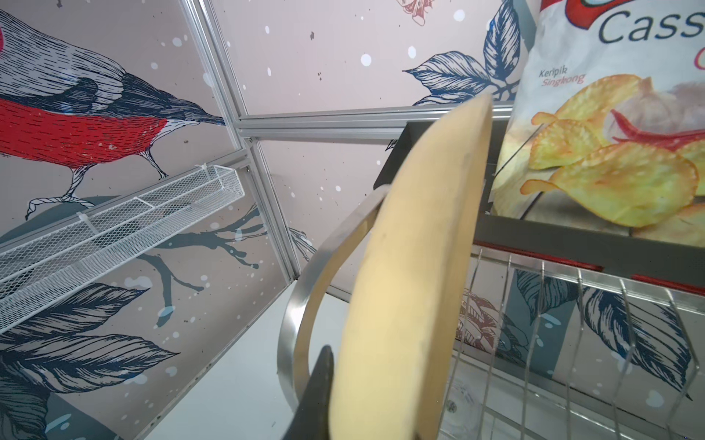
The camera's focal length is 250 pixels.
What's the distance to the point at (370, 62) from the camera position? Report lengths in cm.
36.5

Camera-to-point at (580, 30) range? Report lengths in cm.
18.2

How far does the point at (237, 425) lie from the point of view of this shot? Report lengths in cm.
44.3

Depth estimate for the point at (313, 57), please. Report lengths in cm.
40.6

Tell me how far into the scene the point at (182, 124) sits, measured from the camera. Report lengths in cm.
48.0

